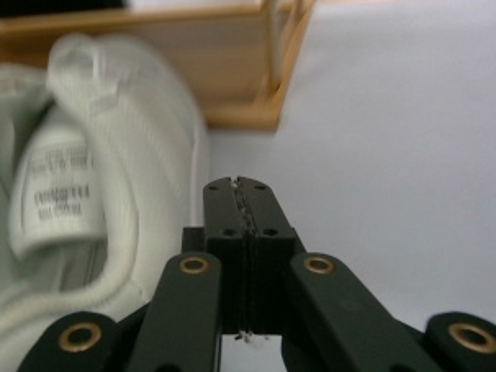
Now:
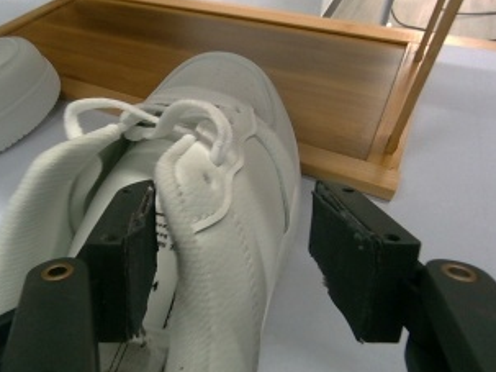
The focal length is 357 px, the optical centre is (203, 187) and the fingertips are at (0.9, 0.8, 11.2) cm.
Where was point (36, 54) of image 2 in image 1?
out of view
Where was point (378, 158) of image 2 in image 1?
[263, 99]
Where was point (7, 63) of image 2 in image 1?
out of view
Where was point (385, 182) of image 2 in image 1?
[269, 115]
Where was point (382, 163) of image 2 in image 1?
[266, 102]
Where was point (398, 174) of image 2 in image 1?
[281, 110]
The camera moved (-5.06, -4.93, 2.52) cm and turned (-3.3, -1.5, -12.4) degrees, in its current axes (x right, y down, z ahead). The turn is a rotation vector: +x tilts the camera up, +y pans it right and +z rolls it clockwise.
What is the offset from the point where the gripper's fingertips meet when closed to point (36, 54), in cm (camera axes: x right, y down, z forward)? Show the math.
Same point in image 1: out of view, so can't triangulate
Estimated depth ≈ 29.0 cm
Right of the camera = (x - centre x) · depth / focal length = (36 - 203) · 29.0 / 357 = -13.6 cm
Down from the camera = (y - centre y) · depth / focal length = (54 - 187) · 29.0 / 357 = -10.8 cm
Offset = (right, down, depth) - fingertips = (-13.6, -10.8, 29.0) - (0.9, 0.8, 11.2) = (-14.5, -11.6, 17.8) cm
Would closing now pinch that exact spot? no
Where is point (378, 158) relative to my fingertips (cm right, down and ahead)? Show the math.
Same point in image 1: (263, 99)
Lens distortion: small
With the camera's turn undone = (263, 99) rotated by (3.3, 1.5, 12.4) degrees = (294, 93)
Shift in x = 294 - 378 = -84 px
Pixels from centre = 294 - 203 = 91 px
Depth = (focal length · move right - pixels from centre · move ahead) / shift = (357 · (-5.06) - 91 · 2.52) / (-84) = (-1806.42 - 229.32) / (-84) = -2035.74 / (-84) = 24.2 cm
Right of the camera ≈ 12.1 cm
Down from the camera ≈ -2.0 cm
Offset = (right, down, depth) - fingertips = (12.1, -2.0, 24.2) - (0.9, 0.8, 11.2) = (11.2, -2.8, 13.0) cm
Would closing now pinch that exact spot? no
